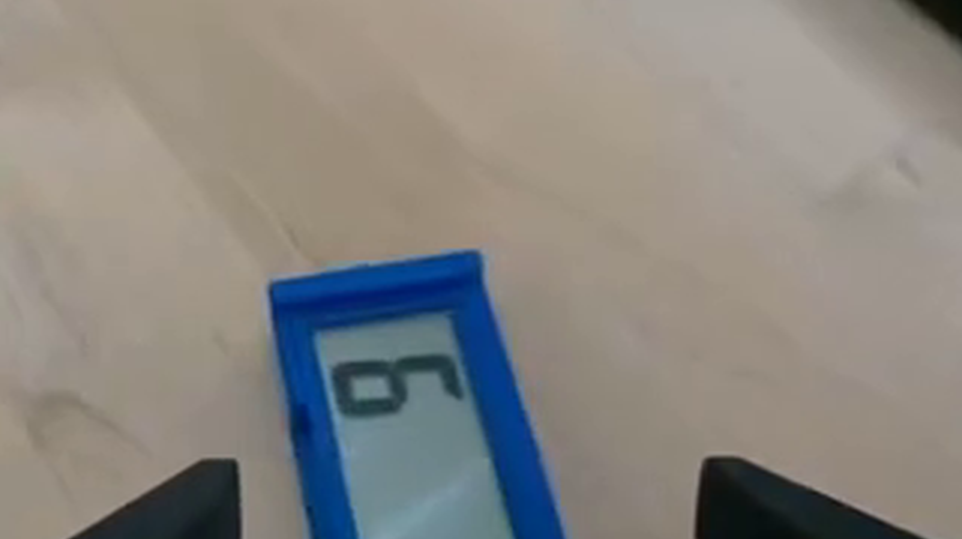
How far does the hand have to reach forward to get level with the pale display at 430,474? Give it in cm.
About 3 cm along the axis.
